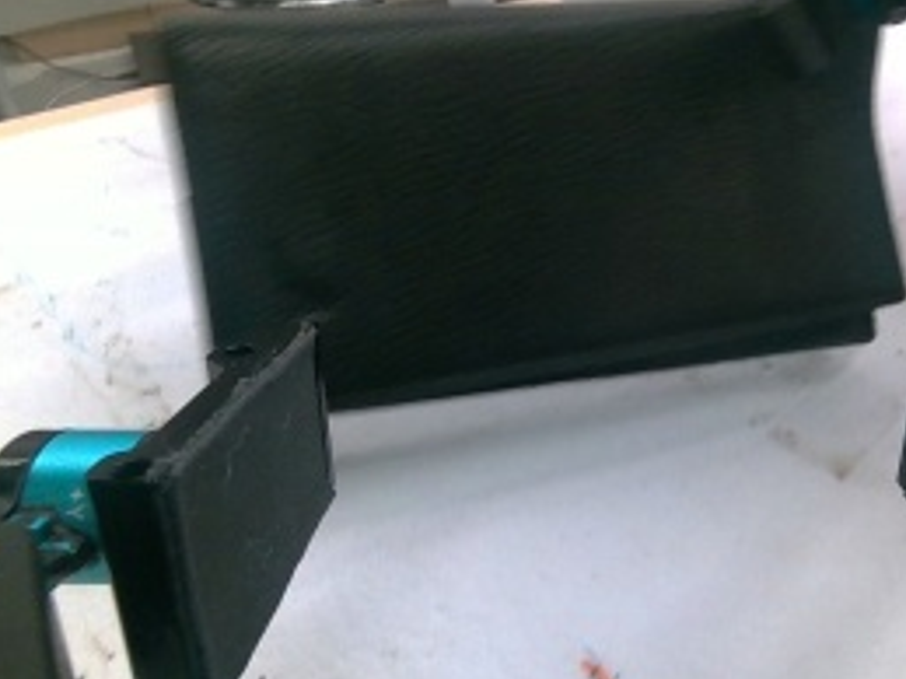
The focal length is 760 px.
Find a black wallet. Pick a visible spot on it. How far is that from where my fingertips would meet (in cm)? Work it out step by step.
Where the fingertips would meet: at (614, 407), depth ~ 11.4 cm
Black wallet: at (550, 190), depth ~ 19.4 cm
Ahead = object depth - fingertip depth = 19.4 - 11.4 = 8.0 cm
Right of the fingertips ~ -0.9 cm
Down from the fingertips ~ -5.0 cm
Straight-line distance = sqrt(ahead**2 + right**2 + down**2) = sqrt(8.0**2 + (-0.9)**2 + (-5.0)**2) = 9.5 cm
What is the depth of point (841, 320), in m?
0.23
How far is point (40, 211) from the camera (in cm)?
30.0
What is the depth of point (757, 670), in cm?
16.4
